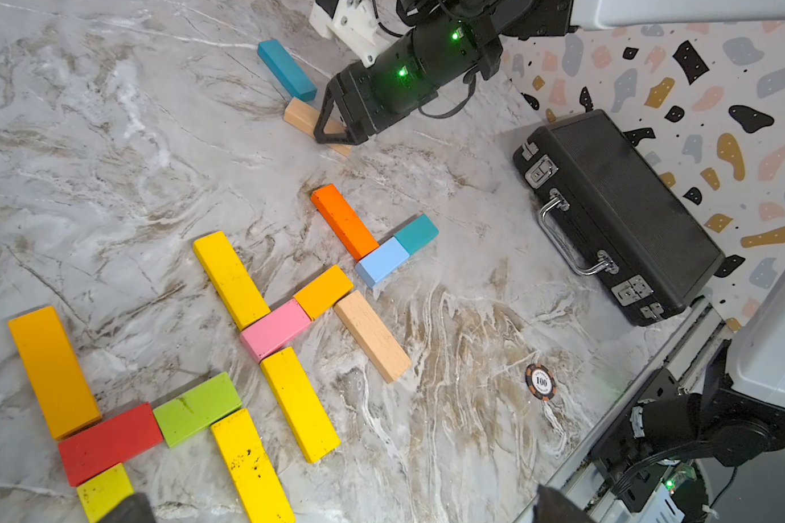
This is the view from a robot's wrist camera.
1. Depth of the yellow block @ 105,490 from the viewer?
25.9 centimetres
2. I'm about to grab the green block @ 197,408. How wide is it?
3.1 centimetres
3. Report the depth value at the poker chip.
44.3 centimetres
